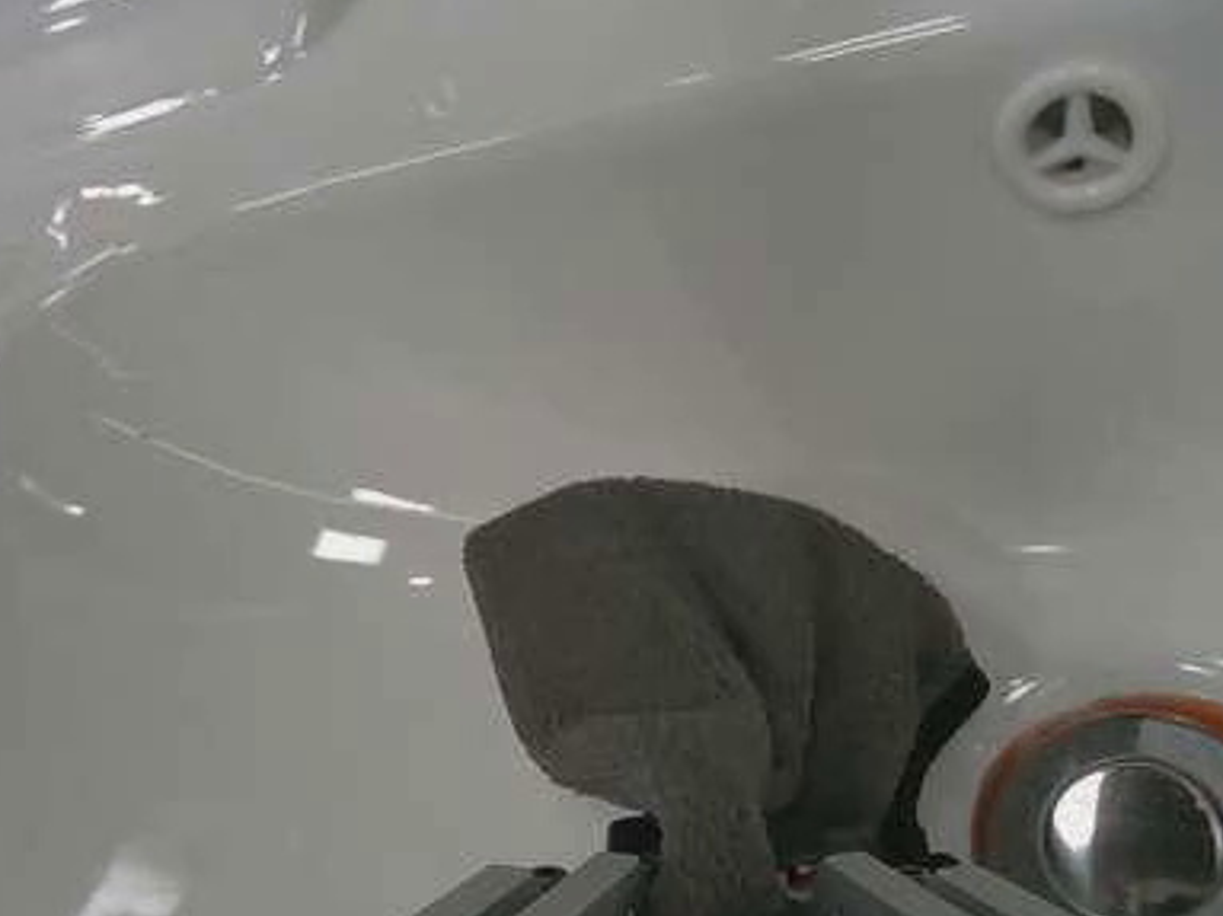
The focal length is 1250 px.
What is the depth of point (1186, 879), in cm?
23.1
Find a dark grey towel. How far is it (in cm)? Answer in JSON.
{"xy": [732, 671], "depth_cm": 18.9}
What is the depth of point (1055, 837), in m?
0.244
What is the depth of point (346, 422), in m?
0.296
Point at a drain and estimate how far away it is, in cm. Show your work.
Pixel: (1080, 138)
Opposite edges: (1003, 169), (1157, 107)
Size in pixels = sqrt((1157 - 1003)**2 + (169 - 107)**2) = 166 px
Actual size ~ 2.6 cm
Depth = focal length * actual size / size in pixels = 1250 * 2.6 / 166 = 19.6 cm
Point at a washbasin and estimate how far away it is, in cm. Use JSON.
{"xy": [221, 193], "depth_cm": 29.3}
